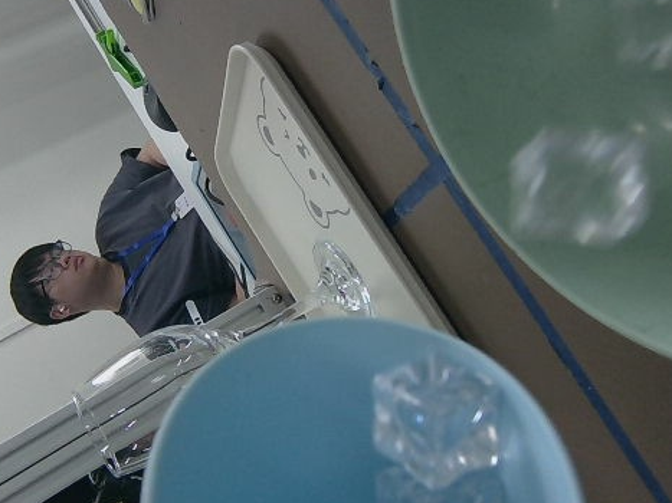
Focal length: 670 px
**Question:** Identify the one closer to the camera: point (x=659, y=121) or point (x=153, y=216). Return JSON.
**Answer:** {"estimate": "point (x=659, y=121)"}

**Question:** Depth to point (x=569, y=132), please. Give it in cm. Round it. Return JSON.
**Answer:** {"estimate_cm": 19}

**Question:** Depth of point (x=100, y=305) from the viewer (cm)? Round it. Return JSON.
**Answer:** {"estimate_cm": 177}

**Question:** How long would a straight line from point (x=551, y=464) to point (x=82, y=411) be (cm)? Round it. Return JSON.
**Answer:** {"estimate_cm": 32}

